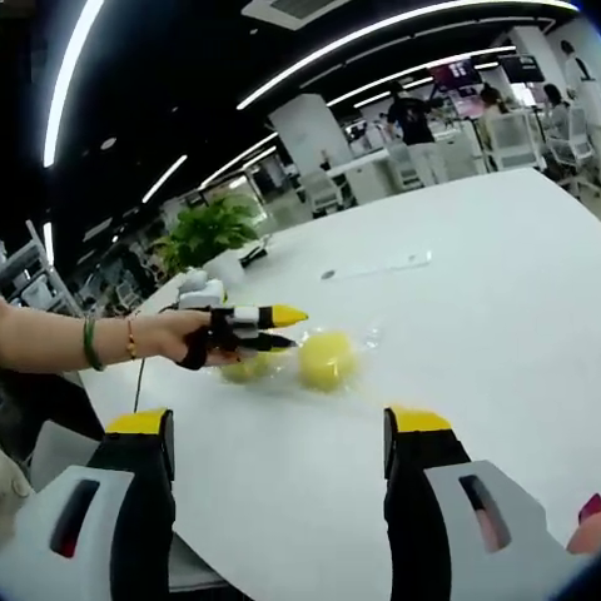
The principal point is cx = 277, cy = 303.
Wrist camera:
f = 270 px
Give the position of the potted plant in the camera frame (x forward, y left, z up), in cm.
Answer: [86.1, 24.0, 20.8]
